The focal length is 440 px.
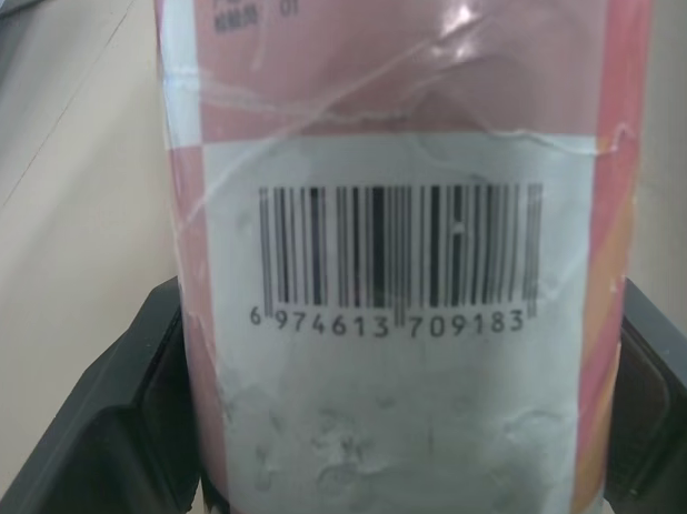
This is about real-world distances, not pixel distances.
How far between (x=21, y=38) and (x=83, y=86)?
0.08m

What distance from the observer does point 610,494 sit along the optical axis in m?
0.07

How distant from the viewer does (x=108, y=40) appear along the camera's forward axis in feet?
0.78

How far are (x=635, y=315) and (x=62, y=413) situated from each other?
0.08 meters

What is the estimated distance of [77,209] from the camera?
0.568 feet

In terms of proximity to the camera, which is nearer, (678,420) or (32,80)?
(678,420)

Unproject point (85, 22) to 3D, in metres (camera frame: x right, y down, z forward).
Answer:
(-0.153, -0.138, 0.254)

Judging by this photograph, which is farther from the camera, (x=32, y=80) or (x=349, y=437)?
(x=32, y=80)

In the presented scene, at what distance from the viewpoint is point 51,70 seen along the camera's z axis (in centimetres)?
23.4

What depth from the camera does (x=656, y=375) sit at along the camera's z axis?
58 mm

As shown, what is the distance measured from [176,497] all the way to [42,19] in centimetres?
31.7

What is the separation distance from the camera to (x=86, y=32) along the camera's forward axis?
0.813ft

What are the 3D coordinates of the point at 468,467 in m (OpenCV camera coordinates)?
(0.015, 0.026, 0.054)

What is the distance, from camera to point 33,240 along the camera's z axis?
16.9 centimetres

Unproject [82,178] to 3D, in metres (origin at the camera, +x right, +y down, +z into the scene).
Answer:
(-0.111, -0.034, 0.183)

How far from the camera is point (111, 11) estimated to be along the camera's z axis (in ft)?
0.83

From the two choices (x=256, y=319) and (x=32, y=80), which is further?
(x=32, y=80)

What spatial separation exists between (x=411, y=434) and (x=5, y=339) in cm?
15.5

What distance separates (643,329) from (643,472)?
0.066 feet

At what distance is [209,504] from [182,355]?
0.070ft

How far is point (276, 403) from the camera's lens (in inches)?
2.07
